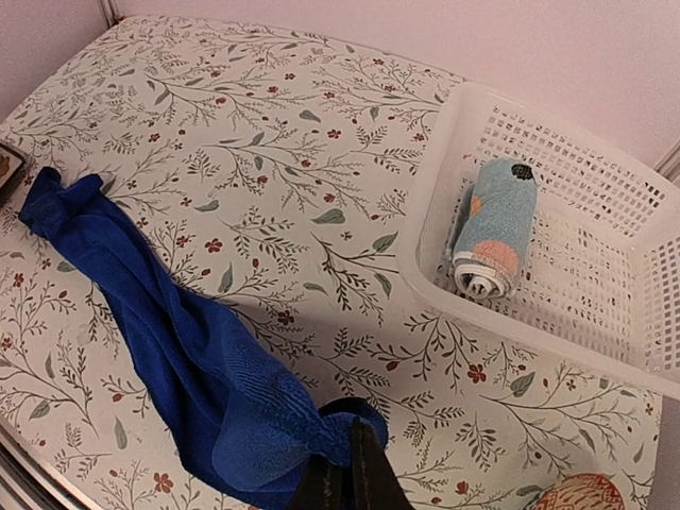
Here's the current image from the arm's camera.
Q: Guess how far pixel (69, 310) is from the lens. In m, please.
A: 0.296 metres.
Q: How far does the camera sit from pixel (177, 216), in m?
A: Around 0.358 metres.
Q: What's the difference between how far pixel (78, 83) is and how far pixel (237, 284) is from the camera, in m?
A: Around 0.153 metres deeper.
